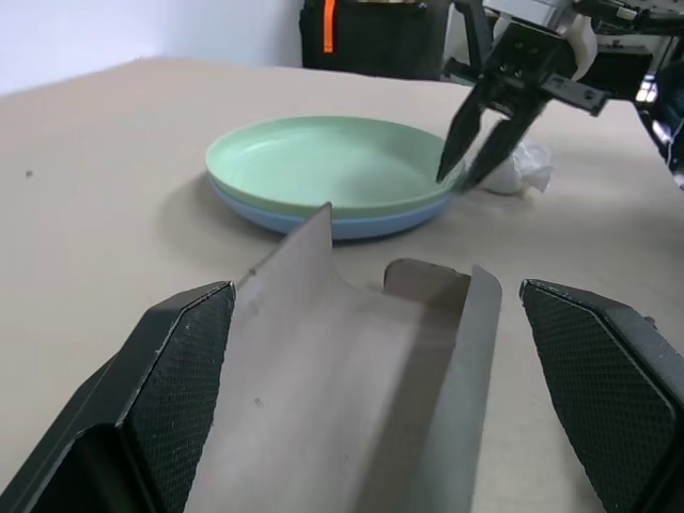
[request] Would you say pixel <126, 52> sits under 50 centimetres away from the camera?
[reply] no
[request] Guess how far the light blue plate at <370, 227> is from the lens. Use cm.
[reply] 25.9 centimetres
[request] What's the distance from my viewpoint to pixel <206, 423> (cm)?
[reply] 8.2 centimetres
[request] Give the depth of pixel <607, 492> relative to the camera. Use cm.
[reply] 6.7 centimetres
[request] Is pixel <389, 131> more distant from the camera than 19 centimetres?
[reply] yes
